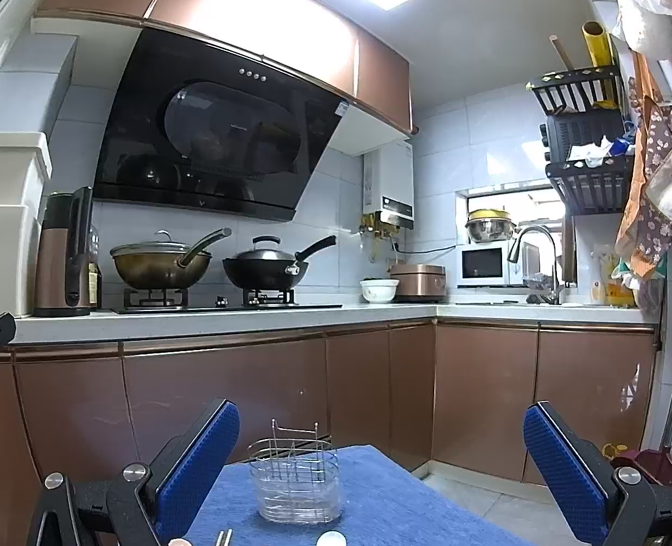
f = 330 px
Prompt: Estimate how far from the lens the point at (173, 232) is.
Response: Approximately 47 in.

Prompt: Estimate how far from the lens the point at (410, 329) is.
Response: Approximately 48 in.

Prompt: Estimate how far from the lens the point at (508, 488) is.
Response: Approximately 40 in.

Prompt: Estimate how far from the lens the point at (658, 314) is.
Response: Approximately 24 in.

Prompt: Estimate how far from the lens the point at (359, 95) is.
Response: Approximately 51 in.

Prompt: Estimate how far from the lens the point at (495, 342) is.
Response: Approximately 45 in.

